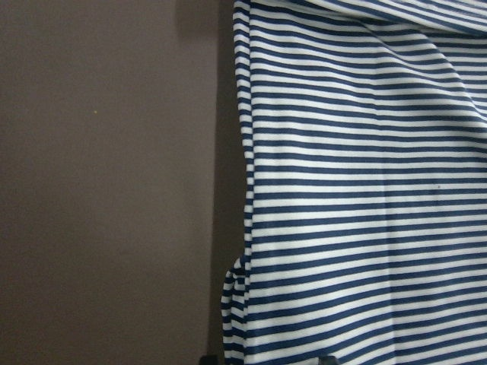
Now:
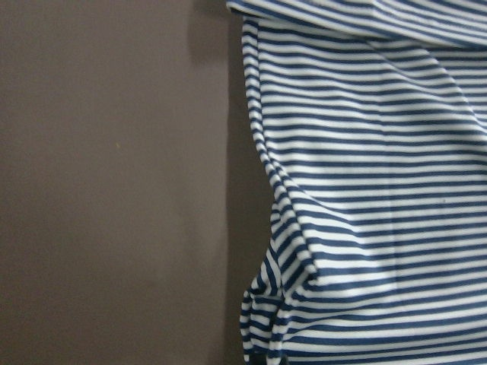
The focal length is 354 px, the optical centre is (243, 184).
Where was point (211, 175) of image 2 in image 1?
[198, 151]
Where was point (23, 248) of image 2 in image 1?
out of view
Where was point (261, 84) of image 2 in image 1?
[251, 62]
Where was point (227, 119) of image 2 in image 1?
[216, 94]
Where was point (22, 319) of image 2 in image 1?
out of view
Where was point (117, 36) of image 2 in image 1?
out of view
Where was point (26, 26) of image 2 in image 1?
out of view
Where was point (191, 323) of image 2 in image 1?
[174, 300]
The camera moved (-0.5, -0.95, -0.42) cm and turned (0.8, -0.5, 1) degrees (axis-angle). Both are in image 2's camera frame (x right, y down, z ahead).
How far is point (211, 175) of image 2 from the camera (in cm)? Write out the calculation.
In image 1: (198, 151)
Lens distortion: small
Corrected for the turn = (198, 151) rotated by (-0.8, 0.5, -1) degrees = (201, 157)
Disparity in y = 157 - 175 = -18 px
Pixels from centre = 157 - 184 = -27 px
Depth = (focal length * move down - pixels from centre * move ahead) / disparity = (354 * (-0.95) - (-27) * (-0.42)) / (-18) = (-336.3 - 11.34) / (-18) = -347.64 / (-18) = 19.3 cm
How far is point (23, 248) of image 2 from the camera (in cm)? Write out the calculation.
In image 1: out of view, so can't triangulate
Depth by eye ≈ 16.3 cm
